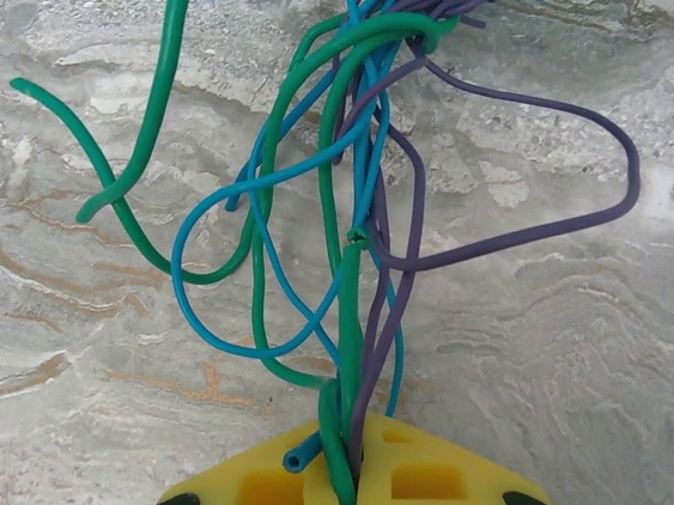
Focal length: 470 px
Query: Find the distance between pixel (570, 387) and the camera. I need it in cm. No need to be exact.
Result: 12
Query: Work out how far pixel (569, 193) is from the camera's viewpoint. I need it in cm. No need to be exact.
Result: 14
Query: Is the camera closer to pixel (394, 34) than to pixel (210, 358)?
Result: yes
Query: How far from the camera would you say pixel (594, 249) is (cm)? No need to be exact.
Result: 13
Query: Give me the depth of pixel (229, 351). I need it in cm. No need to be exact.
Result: 13
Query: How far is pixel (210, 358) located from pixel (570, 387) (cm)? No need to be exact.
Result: 10
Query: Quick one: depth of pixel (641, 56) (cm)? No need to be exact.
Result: 15
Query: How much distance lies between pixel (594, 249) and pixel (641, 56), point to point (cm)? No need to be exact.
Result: 7
